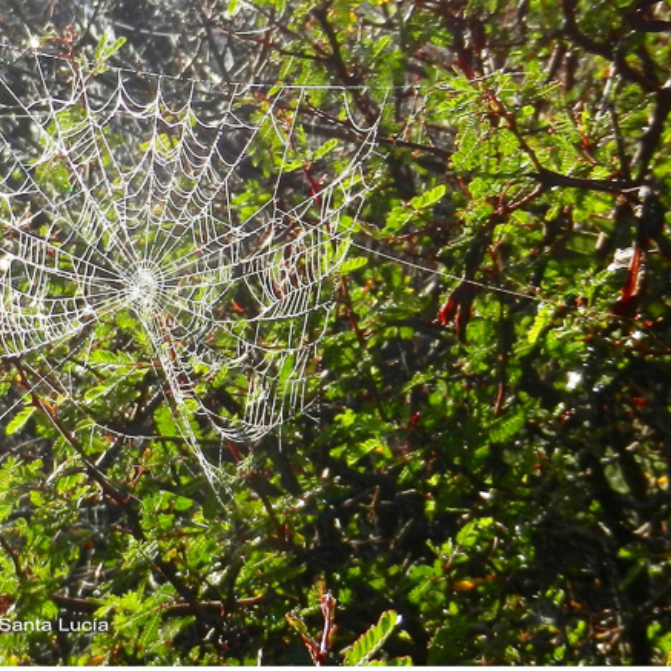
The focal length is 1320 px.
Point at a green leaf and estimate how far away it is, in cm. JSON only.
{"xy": [372, 639], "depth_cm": 58.1}
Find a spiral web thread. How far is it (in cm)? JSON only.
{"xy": [166, 234], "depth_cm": 76.3}
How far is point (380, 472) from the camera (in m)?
0.722
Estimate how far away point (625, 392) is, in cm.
68.5
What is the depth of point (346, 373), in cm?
72.3
